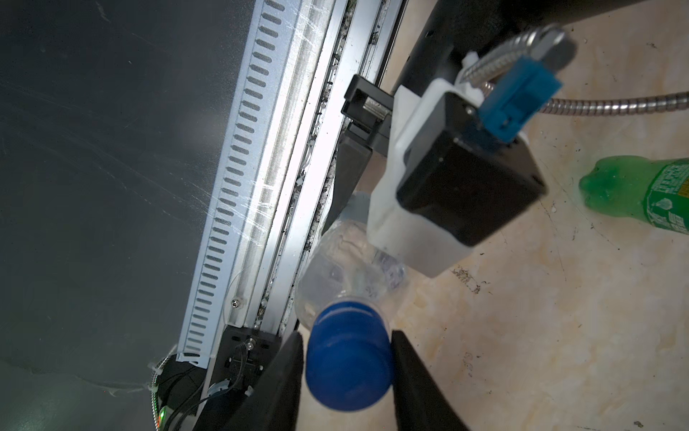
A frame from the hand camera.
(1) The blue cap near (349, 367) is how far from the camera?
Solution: 8.0 cm
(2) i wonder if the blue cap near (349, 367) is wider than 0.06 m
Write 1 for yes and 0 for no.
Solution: 0
